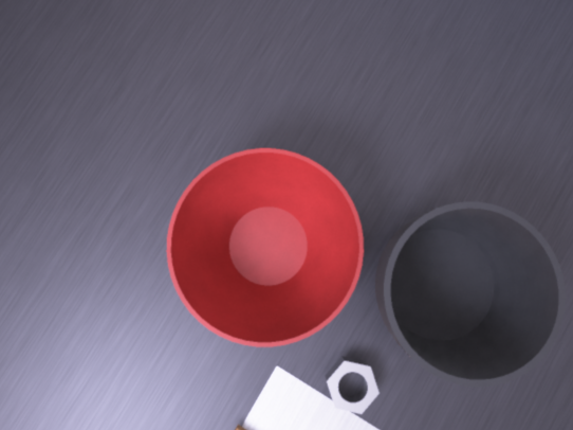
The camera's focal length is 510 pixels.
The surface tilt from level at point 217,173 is 73 degrees.
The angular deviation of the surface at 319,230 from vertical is 31 degrees.
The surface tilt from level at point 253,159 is 74 degrees.
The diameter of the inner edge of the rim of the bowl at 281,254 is 117 mm.
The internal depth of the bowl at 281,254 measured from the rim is 61 mm.
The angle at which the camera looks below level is 86 degrees.
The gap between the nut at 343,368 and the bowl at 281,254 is 49 mm.
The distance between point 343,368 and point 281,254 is 90 mm.
